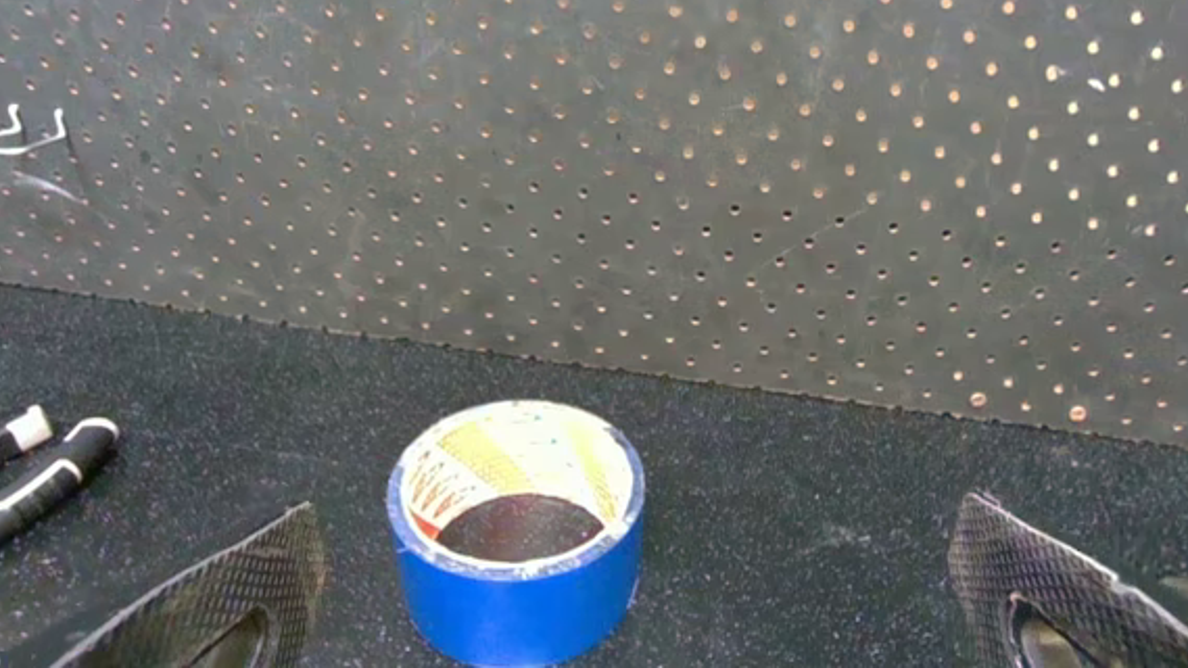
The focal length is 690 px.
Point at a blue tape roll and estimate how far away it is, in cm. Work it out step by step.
Location: (502, 614)
Endpoints: (393, 533), (639, 533)
Apparent size = 639 - 393 = 246 px
Actual size ~ 8.1 cm
Depth = focal length * actual size / apparent size = 690 * 8.1 / 246 = 22.7 cm
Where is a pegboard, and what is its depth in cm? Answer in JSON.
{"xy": [886, 170], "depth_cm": 32.4}
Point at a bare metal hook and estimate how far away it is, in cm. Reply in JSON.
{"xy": [28, 149], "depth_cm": 40.7}
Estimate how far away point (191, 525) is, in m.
0.274
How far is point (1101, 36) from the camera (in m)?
0.284
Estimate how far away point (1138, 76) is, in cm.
28.8
